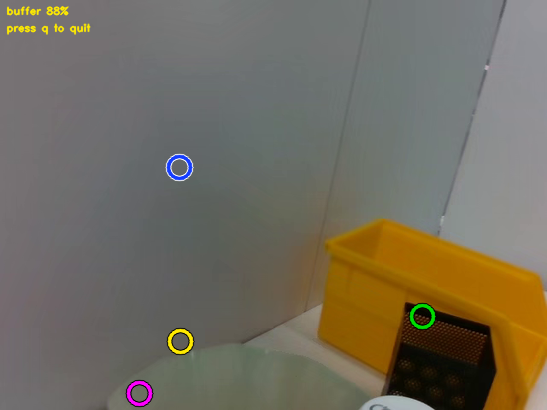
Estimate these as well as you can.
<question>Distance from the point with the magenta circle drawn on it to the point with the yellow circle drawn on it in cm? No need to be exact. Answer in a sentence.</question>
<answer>Between the point with the yellow circle drawn on it and the point with the magenta circle drawn on it, the distance is 8cm.</answer>
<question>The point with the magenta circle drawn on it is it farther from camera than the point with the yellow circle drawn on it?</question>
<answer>no</answer>
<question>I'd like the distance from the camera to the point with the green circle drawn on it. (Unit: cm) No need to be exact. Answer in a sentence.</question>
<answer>The distance between the lens and the point with the green circle drawn on it is 46cm.</answer>
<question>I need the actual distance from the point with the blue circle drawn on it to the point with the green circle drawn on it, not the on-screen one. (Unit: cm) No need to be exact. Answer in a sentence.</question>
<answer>As the crow flies, the point with the blue circle drawn on it to the point with the green circle drawn on it is 25cm.</answer>
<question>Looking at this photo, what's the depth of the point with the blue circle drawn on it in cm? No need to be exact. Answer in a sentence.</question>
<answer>Seen from the camera, the point with the blue circle drawn on it lies at a depth of 39cm.</answer>
